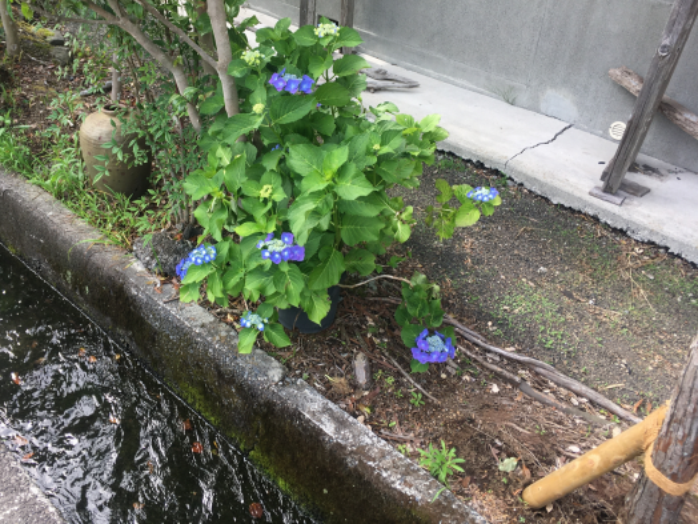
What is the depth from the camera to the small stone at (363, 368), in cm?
229.7
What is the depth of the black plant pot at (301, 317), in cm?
242.0
